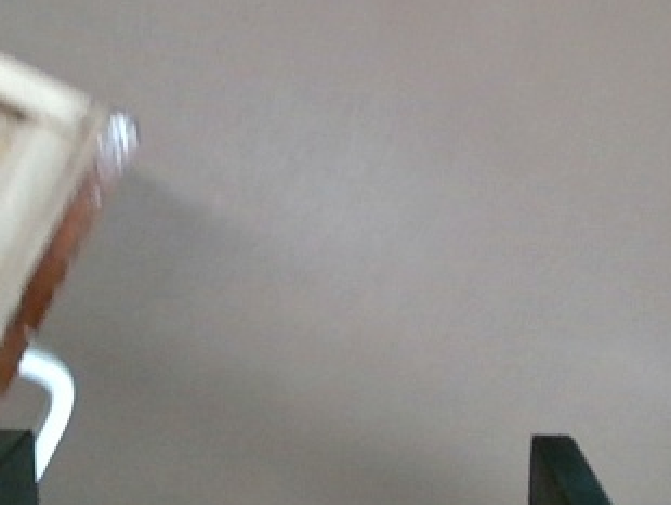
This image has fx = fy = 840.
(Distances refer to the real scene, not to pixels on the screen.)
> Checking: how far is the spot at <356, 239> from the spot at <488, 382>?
135 millimeters.
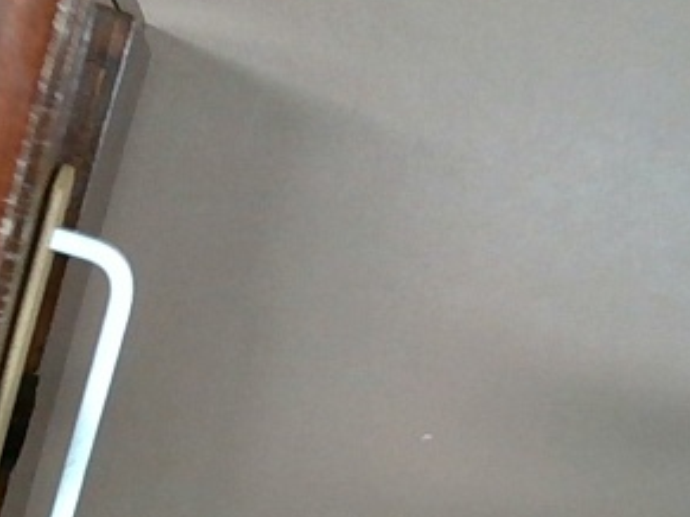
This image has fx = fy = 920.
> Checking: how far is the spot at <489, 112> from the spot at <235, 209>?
140 millimeters.
